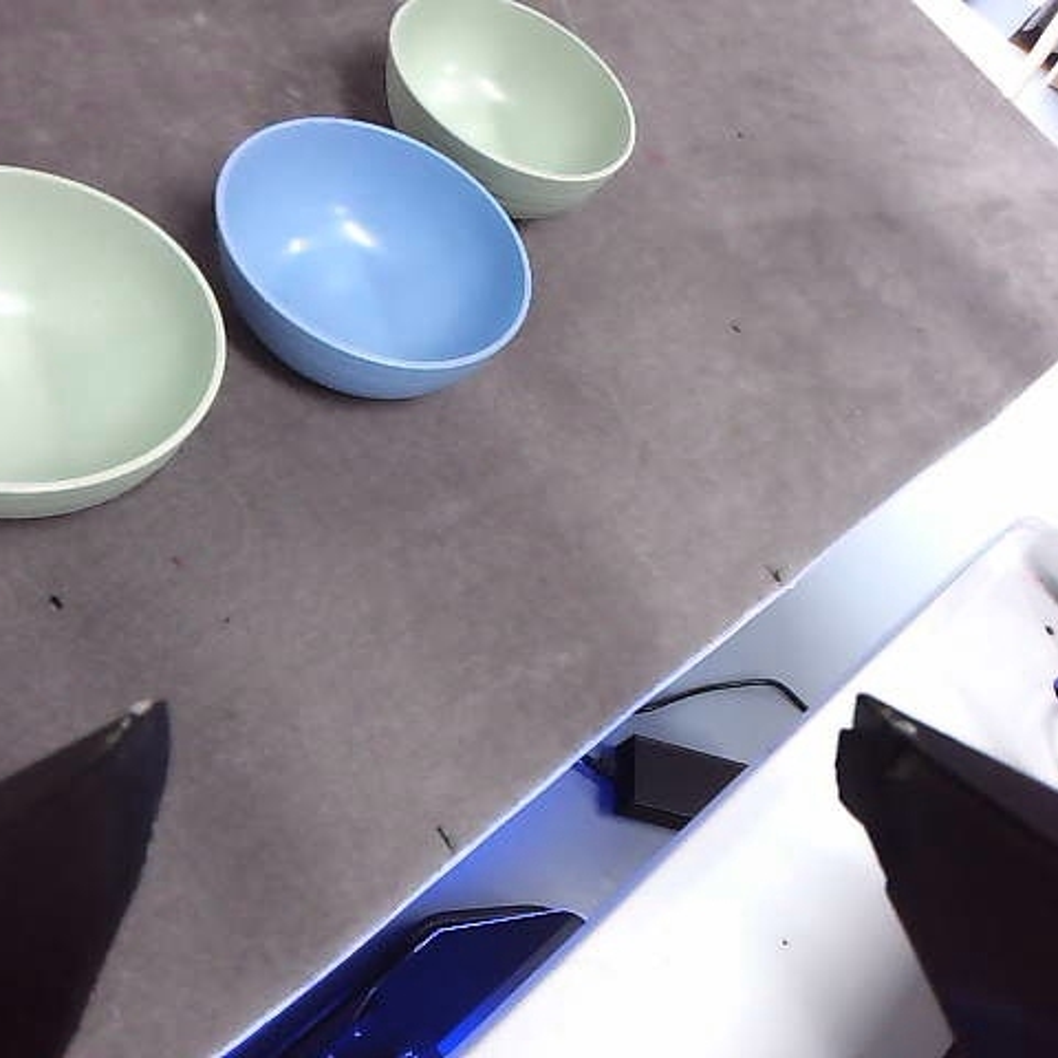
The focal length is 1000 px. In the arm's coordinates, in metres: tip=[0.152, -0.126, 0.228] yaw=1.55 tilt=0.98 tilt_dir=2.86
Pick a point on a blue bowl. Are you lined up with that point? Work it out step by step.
Blue bowl: pixel (366, 252)
Going straight down, the gripper lands at: (246, 993)
Error right in the image: about 0.009 m
Error up in the image: about 0.321 m
Image right, in the arm's axes = (cos(yaw), sin(yaw)) = (cos(1.55), sin(1.55)) = (0.021, 1.000)
Image up, in the arm's axes = (-sin(yaw), cos(yaw)) = (-1.000, 0.021)
Move = error right * image right + error up * image up = 0.009 * (0.021, 1.000) + 0.321 * (-1.000, 0.021) = (-0.321, 0.016) m
Goal = tip + move = (0.152, -0.126) + (-0.321, 0.016) = (-0.169, -0.110) m
Distance to move = sqrt((-0.321)^2 + 0.016^2) = 0.321 m
Lined up (within 0.02 m)? 0.321 >= 0.02, so no
